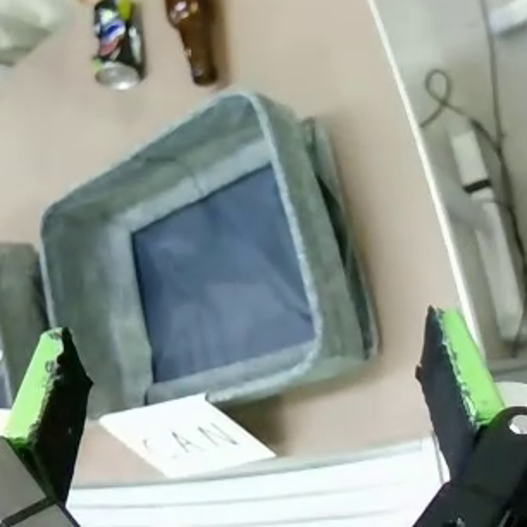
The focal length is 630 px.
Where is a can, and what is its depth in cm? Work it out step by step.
Location: (119, 62)
Edge pixels: (99, 42), (142, 42)
Span in the image = 142 - 99 = 43 px
Actual span: about 5.0 cm
Depth = focal length * actual span / span in the image = 630 * 5.0 / 43 = 73.3 cm
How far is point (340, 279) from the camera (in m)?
0.448
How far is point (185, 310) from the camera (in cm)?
59.6
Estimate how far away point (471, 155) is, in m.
1.289
